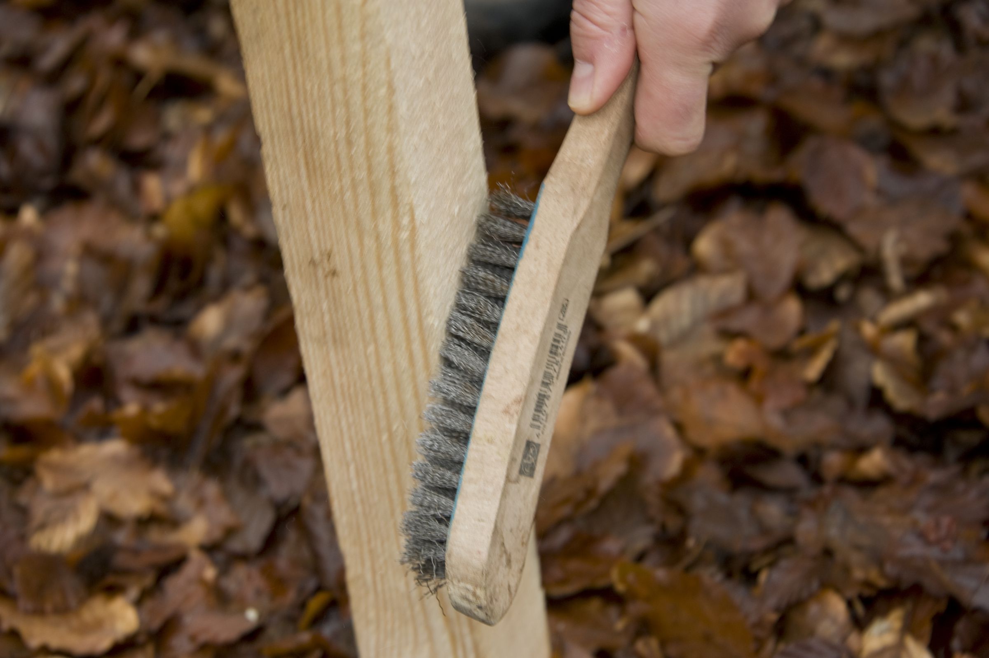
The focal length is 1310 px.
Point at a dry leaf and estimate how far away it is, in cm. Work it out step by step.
Position in the image: (107, 477)
Opposite edges: (38, 459), (172, 493)
Size in pixels = sqrt((172 - 38)^2 + (493 - 459)^2) = 138 px
Physical size: about 6.6 cm
Distance from the camera = focal length * physical size / size in pixels = 1310 * 6.6 / 138 = 62.7 cm
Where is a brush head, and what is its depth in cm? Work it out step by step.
Position in the image: (461, 383)
Opposite edges: (416, 579), (505, 190)
Size in pixels = sqrt((505 - 416)^2 + (579 - 190)^2) = 399 px
Physical size: about 13.4 cm
Distance from the camera = focal length * physical size / size in pixels = 1310 * 13.4 / 399 = 44.0 cm
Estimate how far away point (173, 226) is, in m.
0.753
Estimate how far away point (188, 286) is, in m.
0.751
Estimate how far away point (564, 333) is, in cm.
43.0
